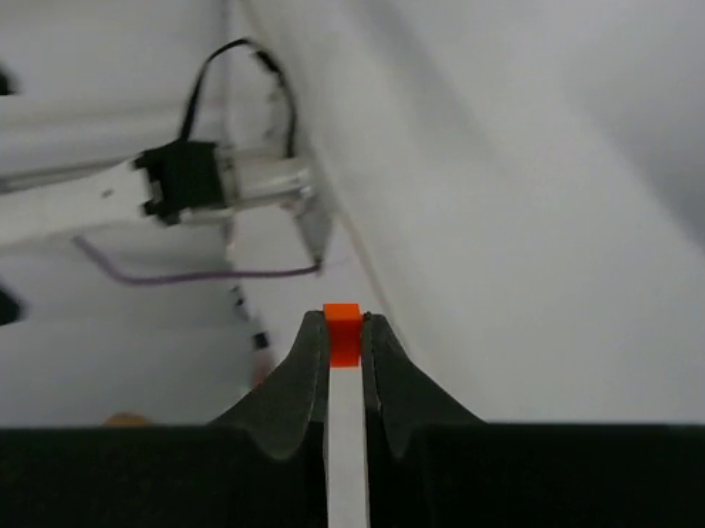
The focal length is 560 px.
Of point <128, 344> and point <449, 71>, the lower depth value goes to point <449, 71>.
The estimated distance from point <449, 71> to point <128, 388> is 1412 mm.
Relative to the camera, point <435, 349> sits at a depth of 424 mm.
